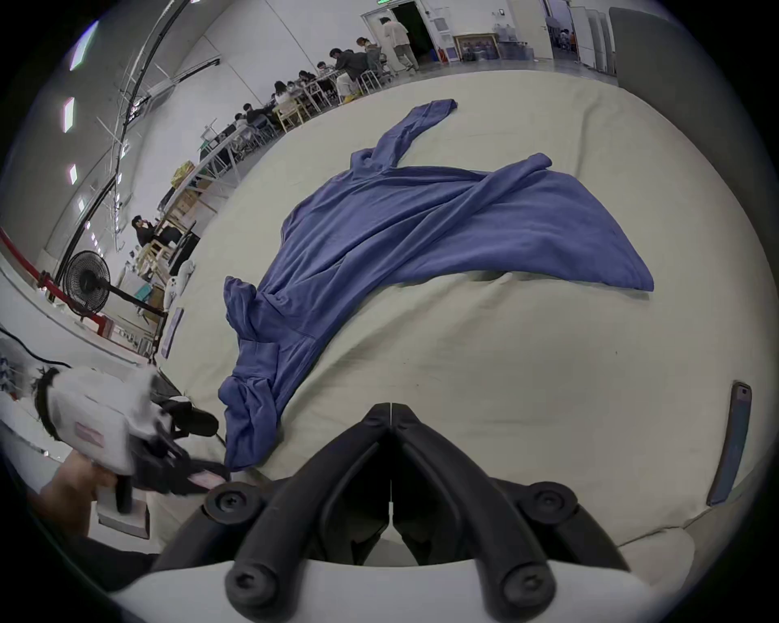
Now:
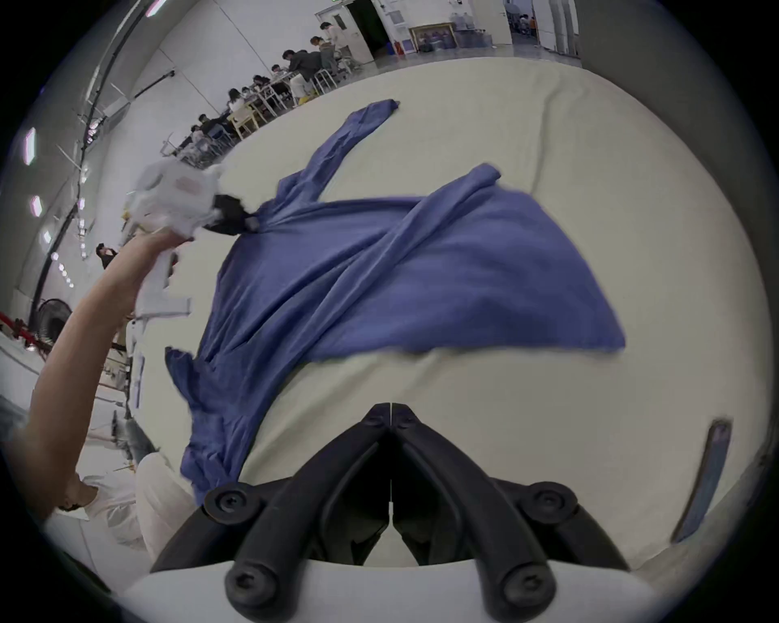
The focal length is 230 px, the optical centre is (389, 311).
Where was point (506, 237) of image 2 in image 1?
[557, 203]
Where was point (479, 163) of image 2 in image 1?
[535, 153]
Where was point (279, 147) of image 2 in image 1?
[342, 131]
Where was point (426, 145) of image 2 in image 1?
[488, 137]
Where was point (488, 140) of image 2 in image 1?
[539, 138]
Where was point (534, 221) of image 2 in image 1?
[577, 196]
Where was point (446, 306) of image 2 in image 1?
[515, 244]
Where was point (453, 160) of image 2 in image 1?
[511, 149]
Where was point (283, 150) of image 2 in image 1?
[348, 133]
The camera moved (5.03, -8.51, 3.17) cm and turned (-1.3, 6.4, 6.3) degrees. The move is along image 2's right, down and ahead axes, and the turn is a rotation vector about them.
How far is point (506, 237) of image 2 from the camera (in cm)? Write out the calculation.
In image 1: (557, 203)
Lens distortion: too large to triangulate
Depth by eye: about 20.1 cm
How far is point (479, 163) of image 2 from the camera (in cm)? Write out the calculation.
In image 1: (535, 153)
Lens distortion: too large to triangulate
Depth by eye: about 25.2 cm
